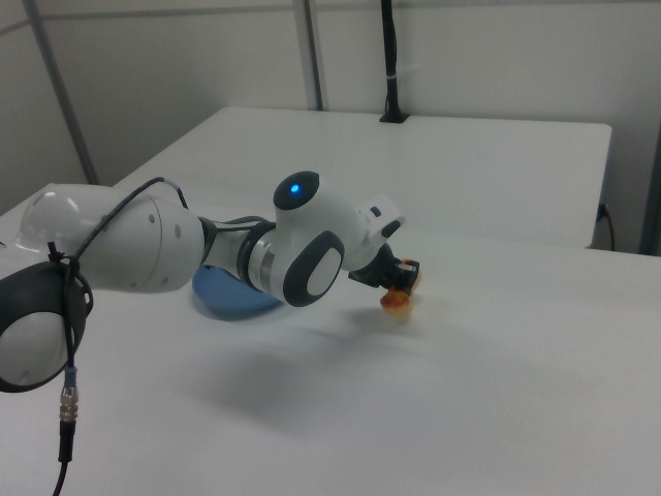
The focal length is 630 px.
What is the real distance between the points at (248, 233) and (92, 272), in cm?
30.4
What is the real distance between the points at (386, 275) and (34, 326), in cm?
59.8
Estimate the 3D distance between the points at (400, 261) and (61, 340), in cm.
58.1
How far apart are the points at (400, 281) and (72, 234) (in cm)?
59.8
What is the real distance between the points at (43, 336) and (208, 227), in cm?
33.6
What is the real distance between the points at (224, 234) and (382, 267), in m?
0.255
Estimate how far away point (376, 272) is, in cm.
97.1
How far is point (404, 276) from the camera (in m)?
1.057
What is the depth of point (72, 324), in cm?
55.2
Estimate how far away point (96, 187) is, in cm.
63.3
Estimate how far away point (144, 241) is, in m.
0.633
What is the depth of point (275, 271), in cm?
83.3
